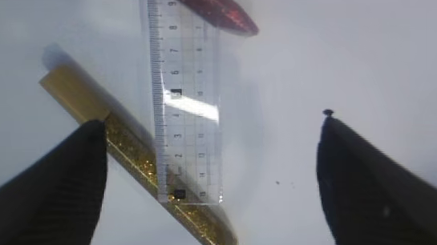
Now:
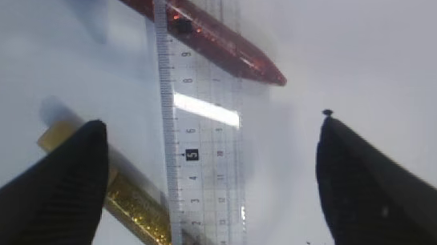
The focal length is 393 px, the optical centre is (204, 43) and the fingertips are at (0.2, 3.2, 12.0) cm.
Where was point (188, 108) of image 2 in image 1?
[173, 52]
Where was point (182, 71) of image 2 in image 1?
[168, 19]
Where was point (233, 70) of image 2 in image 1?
[212, 20]
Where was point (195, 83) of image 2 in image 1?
[179, 30]
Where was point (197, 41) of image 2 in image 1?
out of view
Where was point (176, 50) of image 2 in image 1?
out of view
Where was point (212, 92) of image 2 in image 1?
[195, 38]
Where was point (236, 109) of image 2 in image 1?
[215, 54]
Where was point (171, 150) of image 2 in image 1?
[157, 89]
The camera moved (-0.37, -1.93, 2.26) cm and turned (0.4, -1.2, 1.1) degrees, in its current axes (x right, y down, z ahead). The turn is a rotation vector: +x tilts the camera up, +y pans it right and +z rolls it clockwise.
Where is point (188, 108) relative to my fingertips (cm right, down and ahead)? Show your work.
In image 1: (173, 52)
Lens distortion: small
With the camera's turn undone = (173, 52) rotated by (-0.4, 1.2, -1.1) degrees = (181, 55)
Shift in y = 55 - 108 = -53 px
Pixels from centre = 55 - 43 = 12 px
Depth = (focal length · move down - pixels from centre · move ahead) / shift = (393 · (-1.93) - 12 · 2.26) / (-53) = (-758.49 - 27.12) / (-53) = -785.61 / (-53) = 14.8 cm
Right of the camera = (x - centre x) · depth / focal length = (188 - 204) · 14.8 / 393 = -0.6 cm
Down from the camera = (y - centre y) · depth / focal length = (108 - 43) · 14.8 / 393 = 2.4 cm
Offset = (right, down, depth) - fingertips = (-0.6, 2.4, 14.8) - (0.2, 3.2, 12.0) = (-0.8, -0.8, 2.8) cm
If I closed now, would that point be between the fingertips? no
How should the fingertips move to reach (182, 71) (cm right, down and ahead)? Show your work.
In image 1: (168, 19)
Lens distortion: small
With the camera's turn undone = (168, 19) rotated by (-0.4, 1.2, -1.1) degrees = (176, 22)
Shift in y = 22 - 71 = -49 px
Pixels from centre = 22 - 43 = -21 px
Depth = (focal length · move down - pixels from centre · move ahead) / shift = (393 · (-1.93) - (-21) · 2.26) / (-49) = (-758.49 - (-47.46)) / (-49) = -711.03 / (-49) = 14.5 cm
Right of the camera = (x - centre x) · depth / focal length = (182 - 204) · 14.5 / 393 = -0.8 cm
Down from the camera = (y - centre y) · depth / focal length = (71 - 43) · 14.5 / 393 = 1.0 cm
Offset = (right, down, depth) - fingertips = (-0.8, 1.0, 14.5) - (0.2, 3.2, 12.0) = (-1.0, -2.2, 2.5) cm
If I closed now, would that point be between the fingertips? no
